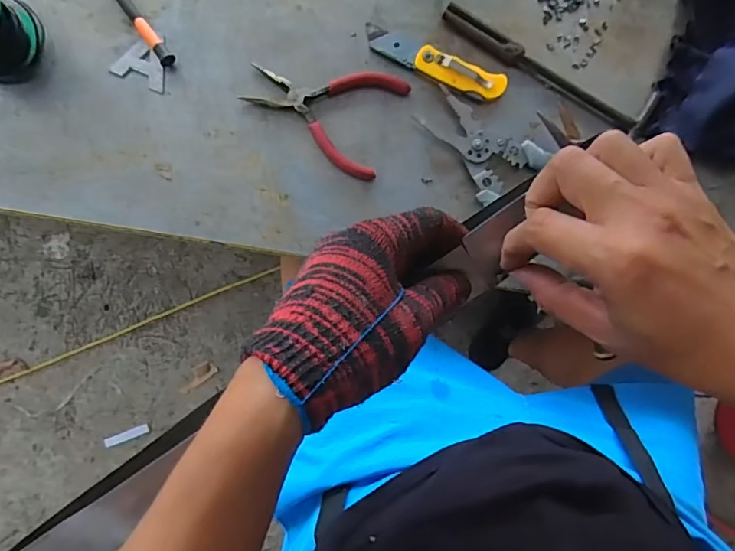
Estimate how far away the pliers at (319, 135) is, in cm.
49.4
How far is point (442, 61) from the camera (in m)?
0.492
